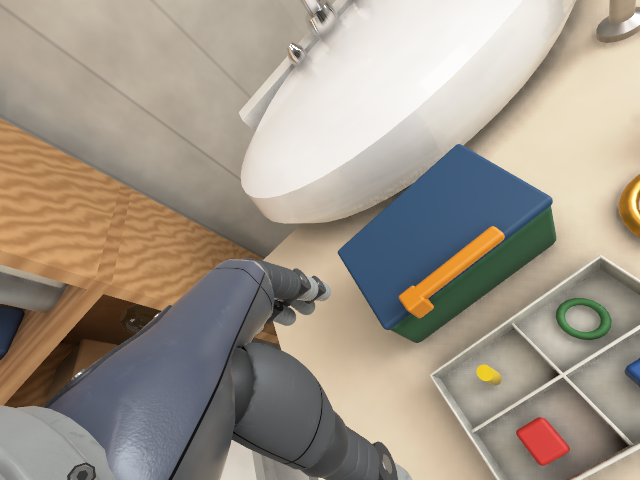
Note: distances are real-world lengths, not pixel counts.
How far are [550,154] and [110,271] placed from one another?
0.81 m

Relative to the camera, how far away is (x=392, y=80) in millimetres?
426

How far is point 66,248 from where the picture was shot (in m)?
0.59

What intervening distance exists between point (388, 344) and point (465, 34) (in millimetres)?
431

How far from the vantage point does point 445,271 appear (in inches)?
11.99

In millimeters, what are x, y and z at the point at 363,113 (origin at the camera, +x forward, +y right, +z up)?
(434, 63, 184)

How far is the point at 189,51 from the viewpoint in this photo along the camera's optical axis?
2.821 feet

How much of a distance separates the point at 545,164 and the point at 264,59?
0.85 metres

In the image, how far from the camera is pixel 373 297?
366mm

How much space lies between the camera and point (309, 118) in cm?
52.9

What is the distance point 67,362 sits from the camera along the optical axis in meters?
1.02

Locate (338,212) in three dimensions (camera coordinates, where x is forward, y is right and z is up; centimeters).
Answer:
(53.3, 3.3, 4.9)

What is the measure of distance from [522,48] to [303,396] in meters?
0.51

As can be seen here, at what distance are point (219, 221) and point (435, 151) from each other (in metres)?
0.99

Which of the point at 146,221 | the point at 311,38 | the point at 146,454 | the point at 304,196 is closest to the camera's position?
the point at 146,454

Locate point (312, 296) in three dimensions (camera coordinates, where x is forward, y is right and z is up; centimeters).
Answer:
(19.5, -0.5, -3.7)

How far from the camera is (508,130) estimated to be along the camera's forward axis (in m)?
0.47

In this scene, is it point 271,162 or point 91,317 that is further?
point 91,317

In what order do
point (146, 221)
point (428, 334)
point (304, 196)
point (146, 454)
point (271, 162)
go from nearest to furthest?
point (146, 454) < point (428, 334) < point (304, 196) < point (271, 162) < point (146, 221)

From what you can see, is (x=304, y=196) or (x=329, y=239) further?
(x=329, y=239)

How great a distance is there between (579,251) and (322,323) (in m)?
0.37

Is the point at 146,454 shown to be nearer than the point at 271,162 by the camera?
Yes

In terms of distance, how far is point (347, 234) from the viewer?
585mm
